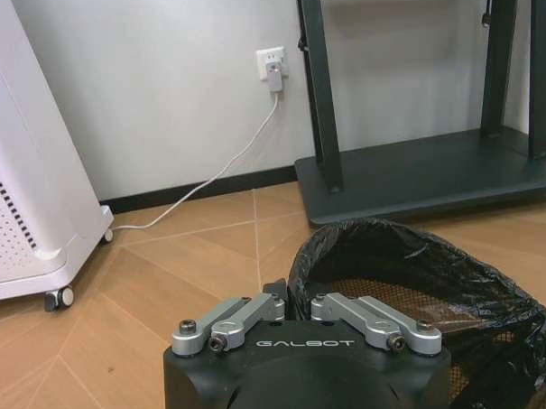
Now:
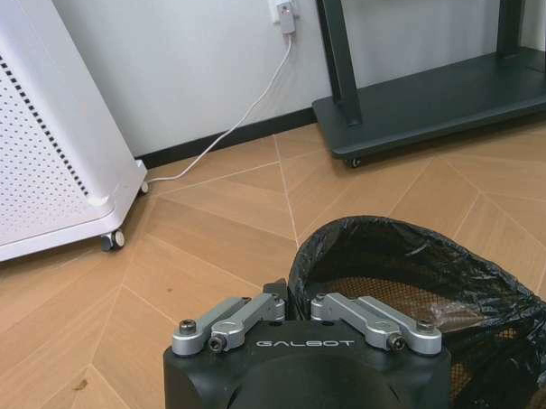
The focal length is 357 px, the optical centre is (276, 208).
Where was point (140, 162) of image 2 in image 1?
[106, 208]
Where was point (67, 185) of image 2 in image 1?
[12, 235]
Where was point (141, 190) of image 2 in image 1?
[104, 238]
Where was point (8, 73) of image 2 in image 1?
out of view
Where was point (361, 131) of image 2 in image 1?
[342, 200]
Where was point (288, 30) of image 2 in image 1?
[275, 88]
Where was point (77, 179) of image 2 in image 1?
[24, 229]
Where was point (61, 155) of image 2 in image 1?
[9, 204]
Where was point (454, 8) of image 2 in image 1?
[440, 83]
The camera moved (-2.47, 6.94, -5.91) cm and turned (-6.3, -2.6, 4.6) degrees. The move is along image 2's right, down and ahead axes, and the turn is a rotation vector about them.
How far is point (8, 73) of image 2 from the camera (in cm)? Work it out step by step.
Match in image 1: out of view, so can't triangulate
Depth ≈ 67.5 cm
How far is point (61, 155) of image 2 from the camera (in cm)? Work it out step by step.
Match in image 1: (9, 204)
Lens distortion: small
With the camera's turn undone = (9, 204) rotated by (6.3, 2.6, -4.6) degrees = (31, 186)
Shift in y = 186 - 155 = 31 px
Pixels from centre = 186 - 208 = -22 px
Depth = (focal length × move down - pixels from centre × move ahead) / shift = (357 × 6.94 - (-22) × (-5.91)) / 31 = (2477.58 - 130.02) / 31 = 2347.56 / 31 = 75.7 cm
